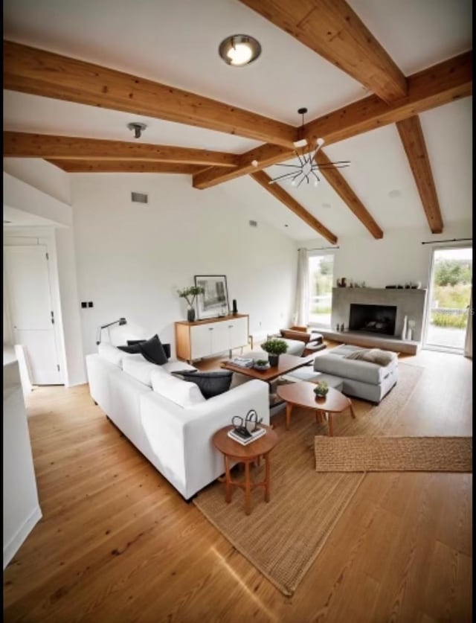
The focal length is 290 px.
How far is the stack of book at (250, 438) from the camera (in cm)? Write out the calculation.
Opposite edges: (227, 434), (265, 433)
True size: about 28.7 cm
Size in pixels = sqrt((265 - 227)^2 + (434 - 433)^2) = 38 px
Depth = focal length * true size / size in pixels = 290 * 28.7 / 38 = 219.0 cm
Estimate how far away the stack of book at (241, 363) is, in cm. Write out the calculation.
Opposite edges: (230, 361), (252, 363)
True size: about 30.0 cm
Size in pixels = sqrt((252 - 230)^2 + (363 - 361)^2) = 22 px
Depth = focal length * true size / size in pixels = 290 * 30.0 / 22 = 395.5 cm
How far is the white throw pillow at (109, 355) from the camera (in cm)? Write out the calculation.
Opposite edges: (97, 347), (122, 359)
True size: about 32.0 cm
Size in pixels = sqrt((122 - 97)^2 + (359 - 347)^2) = 28 px
Depth = focal length * true size / size in pixels = 290 * 32.0 / 28 = 331.4 cm
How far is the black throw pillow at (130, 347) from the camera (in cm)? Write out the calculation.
Opposite edges: (117, 346), (139, 347)
True size: about 28.0 cm
Size in pixels = sqrt((139 - 117)^2 + (347 - 346)^2) = 22 px
Depth = focal length * true size / size in pixels = 290 * 28.0 / 22 = 369.1 cm
